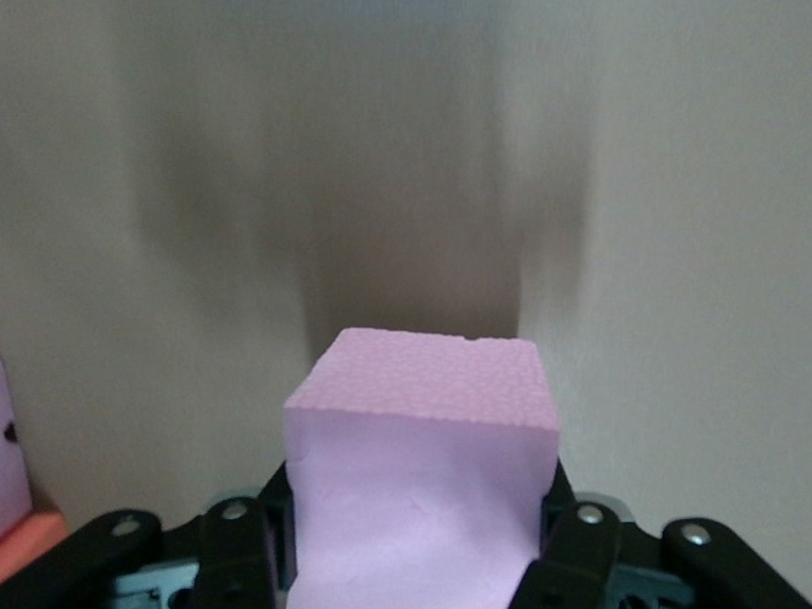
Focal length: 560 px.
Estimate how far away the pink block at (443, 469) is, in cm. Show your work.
True size ≈ 5.9 cm
Endpoints: (289, 469), (554, 469)
Size in pixels = 554 - 289 = 265 px
Distance from the camera = focal length × true size / size in pixels = 560 × 5.9 / 265 = 12.5 cm
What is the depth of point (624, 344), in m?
0.196
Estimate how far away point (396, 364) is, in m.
0.151
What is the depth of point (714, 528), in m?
0.106
